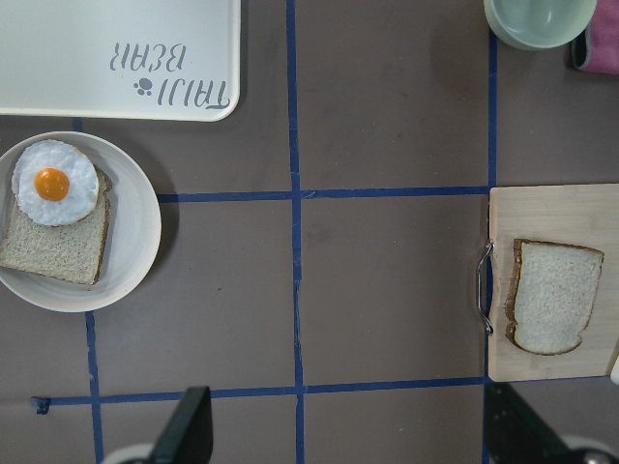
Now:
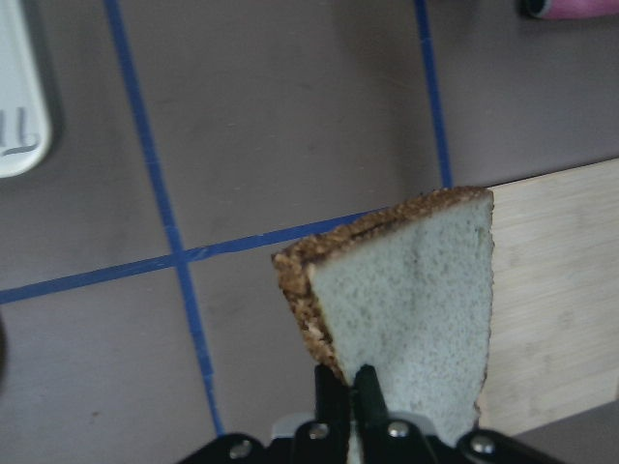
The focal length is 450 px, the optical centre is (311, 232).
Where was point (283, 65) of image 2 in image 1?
[389, 77]
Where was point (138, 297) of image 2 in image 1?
[265, 215]
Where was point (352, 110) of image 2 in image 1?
[431, 115]
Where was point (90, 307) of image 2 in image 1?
[234, 216]
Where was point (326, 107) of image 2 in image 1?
[413, 110]
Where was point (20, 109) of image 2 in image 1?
[223, 82]
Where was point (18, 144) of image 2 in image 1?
[217, 103]
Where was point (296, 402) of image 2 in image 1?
[354, 315]
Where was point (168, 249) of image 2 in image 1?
[290, 187]
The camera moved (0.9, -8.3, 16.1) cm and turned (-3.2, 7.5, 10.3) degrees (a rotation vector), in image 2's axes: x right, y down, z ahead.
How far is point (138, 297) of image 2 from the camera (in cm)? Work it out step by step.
In image 1: (265, 215)
Lens distortion: small
Corrected for the turn = (265, 215) rotated by (3.2, -7.5, -10.3) degrees = (200, 203)
Shift in y = 203 - 297 = -94 px
Pixels from centre = 203 - 232 = -29 px
Depth = (focal length * move down - pixels from centre * move ahead) / shift = (450 * (-8.3) - (-29) * 16.1) / (-94) = (-3735 - (-466.9)) / (-94) = -3268.1 / (-94) = 34.8 cm
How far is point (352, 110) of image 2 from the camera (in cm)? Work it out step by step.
In image 1: (431, 115)
Lens distortion: small
Corrected for the turn = (431, 115) rotated by (3.2, -7.5, -10.3) degrees = (347, 76)
Shift in y = 76 - 110 = -34 px
Pixels from centre = 76 - 232 = -156 px
Depth = (focal length * move down - pixels from centre * move ahead) / shift = (450 * (-8.3) - (-156) * 16.1) / (-34) = (-3735 - (-2511.6)) / (-34) = -1223.4 / (-34) = 36.0 cm
